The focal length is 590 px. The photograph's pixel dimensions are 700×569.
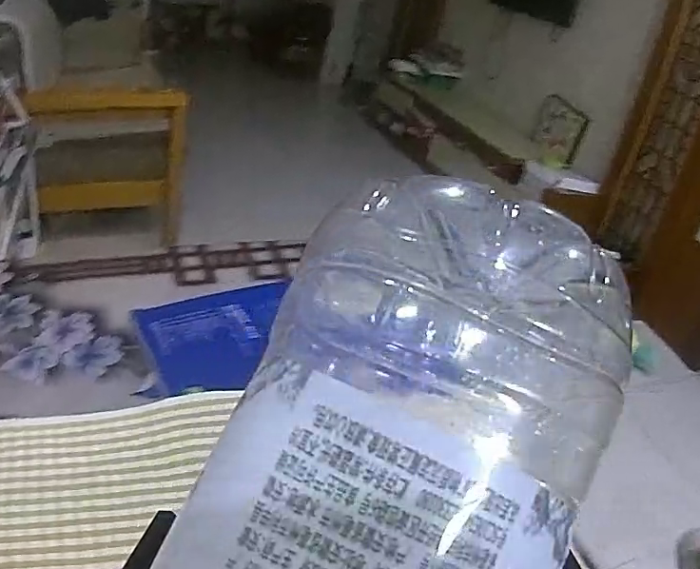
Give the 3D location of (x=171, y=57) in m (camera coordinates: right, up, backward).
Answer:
(-1.534, 2.031, -4.705)

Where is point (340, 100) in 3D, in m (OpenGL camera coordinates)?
(-0.076, 1.423, -4.354)

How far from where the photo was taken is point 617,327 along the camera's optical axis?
9.9cm

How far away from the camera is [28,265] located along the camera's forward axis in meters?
0.568

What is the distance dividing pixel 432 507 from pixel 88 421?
0.395 meters

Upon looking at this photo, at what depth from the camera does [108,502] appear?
349 mm

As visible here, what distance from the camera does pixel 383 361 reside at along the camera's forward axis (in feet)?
0.290

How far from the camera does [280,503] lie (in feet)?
0.261

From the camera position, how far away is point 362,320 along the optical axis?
0.093m

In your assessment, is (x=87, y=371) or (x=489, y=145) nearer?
(x=87, y=371)

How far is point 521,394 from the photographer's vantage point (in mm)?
88

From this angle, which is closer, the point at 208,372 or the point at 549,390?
the point at 549,390

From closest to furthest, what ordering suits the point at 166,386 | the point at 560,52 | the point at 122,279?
the point at 166,386, the point at 122,279, the point at 560,52

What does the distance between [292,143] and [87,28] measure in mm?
1360

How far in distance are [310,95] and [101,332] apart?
13.371 ft

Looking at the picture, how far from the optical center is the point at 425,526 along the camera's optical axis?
0.253ft

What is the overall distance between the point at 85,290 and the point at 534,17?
3101 mm

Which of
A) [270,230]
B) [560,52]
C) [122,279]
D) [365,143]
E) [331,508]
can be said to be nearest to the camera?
[331,508]

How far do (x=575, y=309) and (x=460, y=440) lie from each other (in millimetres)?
33

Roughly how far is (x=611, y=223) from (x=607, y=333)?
8.792 feet

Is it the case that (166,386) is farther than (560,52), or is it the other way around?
(560,52)

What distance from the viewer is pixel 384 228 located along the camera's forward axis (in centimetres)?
10.4

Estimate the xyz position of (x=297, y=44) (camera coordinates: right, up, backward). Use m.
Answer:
(-0.450, 2.102, -4.778)
